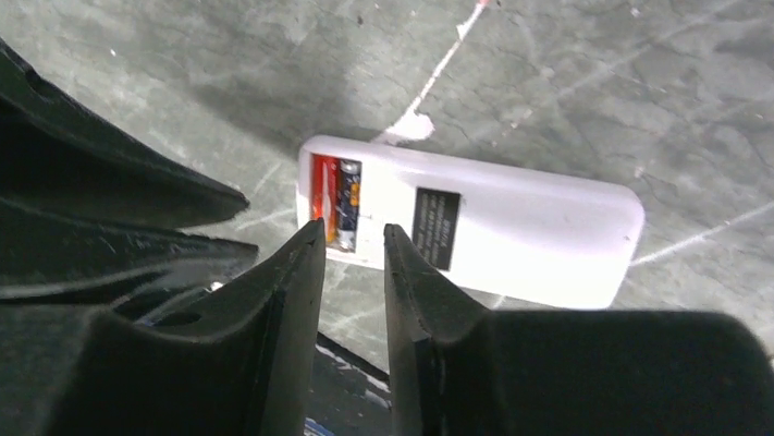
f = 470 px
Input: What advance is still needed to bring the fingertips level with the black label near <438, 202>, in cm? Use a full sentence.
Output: The approach depth from the fingertips to the black label near <438, 202> is about 2.6 cm.
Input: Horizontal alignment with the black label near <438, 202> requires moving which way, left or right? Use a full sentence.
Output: In this image, the black label near <438, 202> sits on the gripper's right.
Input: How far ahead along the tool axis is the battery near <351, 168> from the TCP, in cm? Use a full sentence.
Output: Along the tool axis, the battery near <351, 168> sits beyond the tool tip by 4.1 cm.
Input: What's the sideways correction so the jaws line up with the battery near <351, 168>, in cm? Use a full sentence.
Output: Measured sideways from the fingers, the position of the battery near <351, 168> is 0.2 cm to the left.
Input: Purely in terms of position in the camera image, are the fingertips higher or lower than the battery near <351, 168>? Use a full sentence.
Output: In the camera image, the fingertips appear lower than the battery near <351, 168>.
